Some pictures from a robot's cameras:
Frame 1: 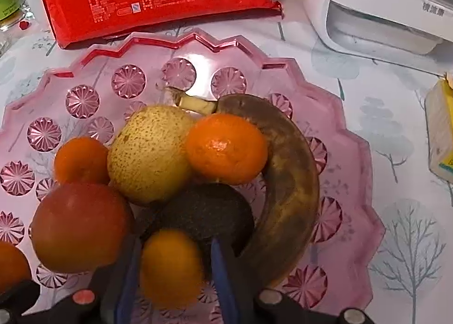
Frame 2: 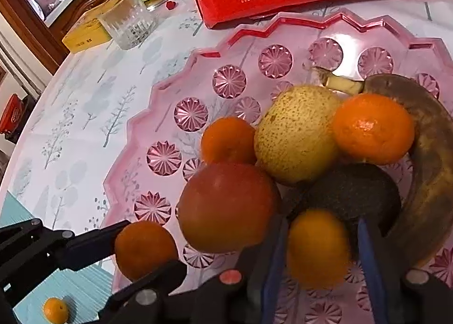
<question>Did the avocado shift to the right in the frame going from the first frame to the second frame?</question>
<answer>Yes</answer>
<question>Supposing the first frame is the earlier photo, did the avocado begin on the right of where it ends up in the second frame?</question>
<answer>No</answer>
